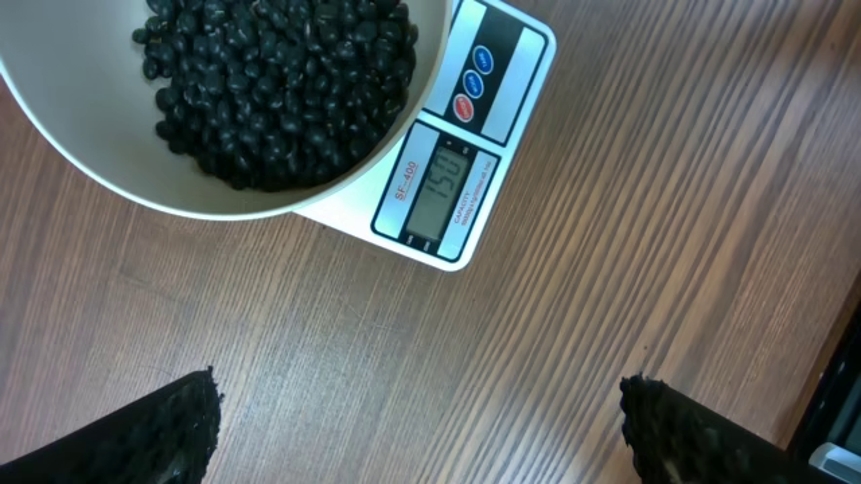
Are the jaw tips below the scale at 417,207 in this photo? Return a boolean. True.
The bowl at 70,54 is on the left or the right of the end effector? Left.
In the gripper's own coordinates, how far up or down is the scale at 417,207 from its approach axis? 2.0 centimetres down.
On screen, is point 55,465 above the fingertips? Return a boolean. False.
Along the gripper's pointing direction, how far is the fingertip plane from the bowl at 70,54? Roughly 12.8 centimetres.
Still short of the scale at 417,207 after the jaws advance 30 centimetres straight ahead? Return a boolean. False
